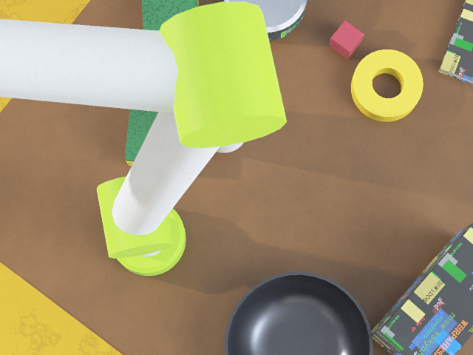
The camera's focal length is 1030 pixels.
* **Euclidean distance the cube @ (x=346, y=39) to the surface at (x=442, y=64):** 0.101 metres.
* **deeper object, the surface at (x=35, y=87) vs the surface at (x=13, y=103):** The surface at (x=13, y=103).
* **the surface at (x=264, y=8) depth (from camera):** 1.033 metres.
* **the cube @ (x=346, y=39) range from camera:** 1.037 metres.
